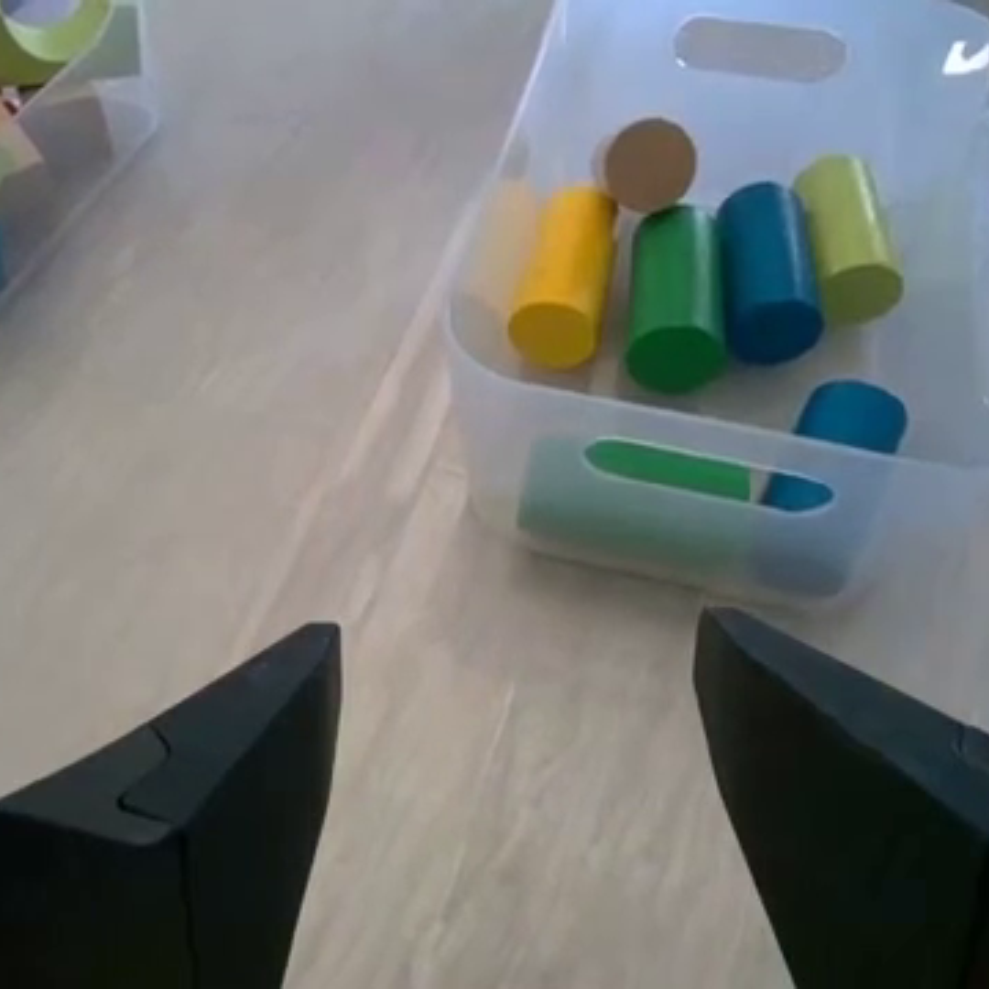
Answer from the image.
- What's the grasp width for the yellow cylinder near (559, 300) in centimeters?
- 2.6 centimetres
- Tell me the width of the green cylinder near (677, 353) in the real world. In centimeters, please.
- 2.8 centimetres
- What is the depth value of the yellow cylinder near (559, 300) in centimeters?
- 28.2 centimetres
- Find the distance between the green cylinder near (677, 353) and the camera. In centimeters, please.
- 27.7 centimetres
